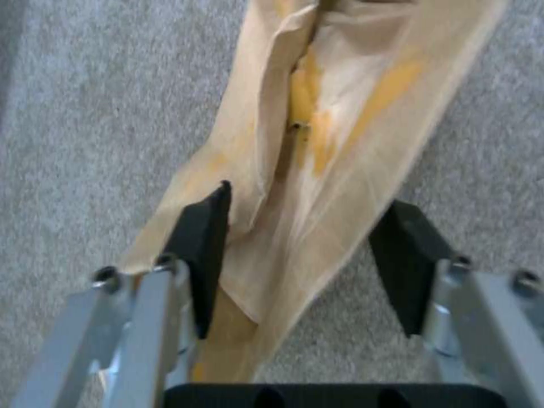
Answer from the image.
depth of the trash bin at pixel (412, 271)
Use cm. I can't spot any trash bin.
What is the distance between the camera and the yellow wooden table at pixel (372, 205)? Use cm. The camera can't see the yellow wooden table from here.
I want to know how far the crumpled brown paper bag at pixel (306, 186) is from the camera. Use cm. approx. 13.6 cm
